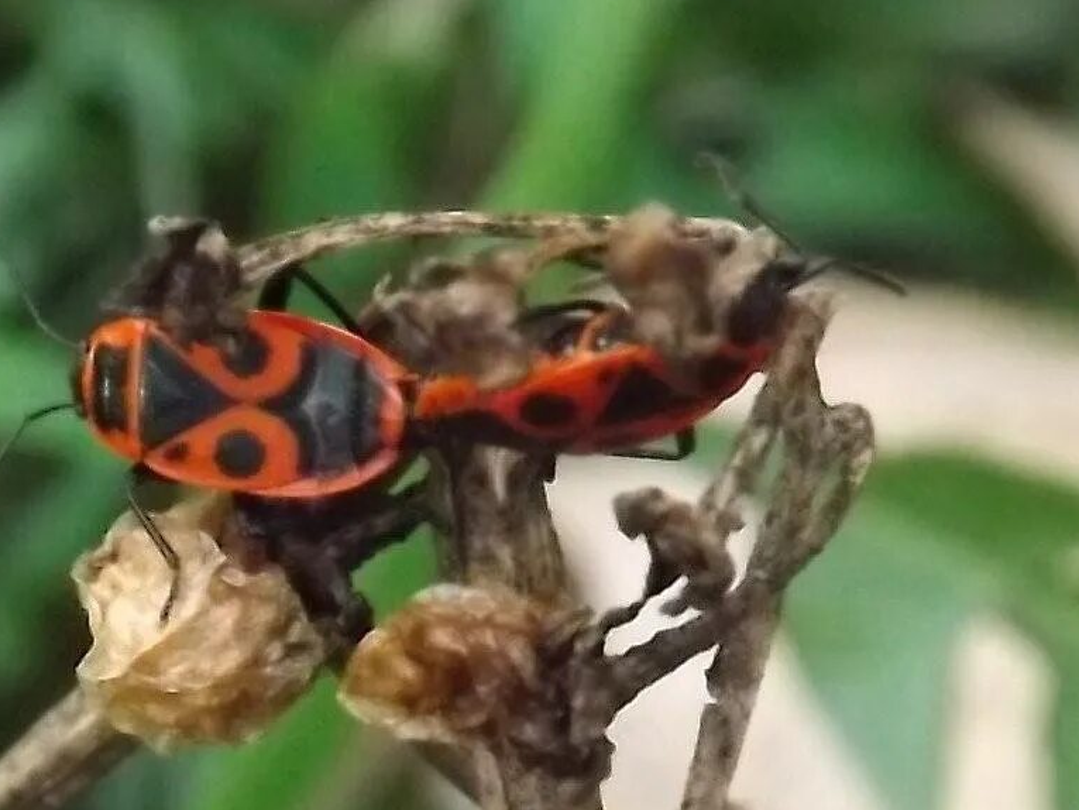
- Is the pale fuzzy seed pod at <198, 641> nearer than 0.04 meters to the camera or not? Reply YES or NO.
- NO
- Determine whether the mating insect pair at <364, 397> is positioned at a distance of less than 0.05 meters from the camera. Reply YES or NO.
- NO
- For this image, determine the depth of the brown twig at <718, 742>. A rough figure will do.
- 0.10 meters
- I'd like the distance from the camera to the spot at <270, 576>. A rough figure will do.
- 0.10 meters
- distance camera the spot at <446, 305>
A rough figure will do.
- 0.10 meters
- Let me know whether the spot at <203, 723> is farther from the camera than 0.044 meters. Reply YES or NO.
- YES
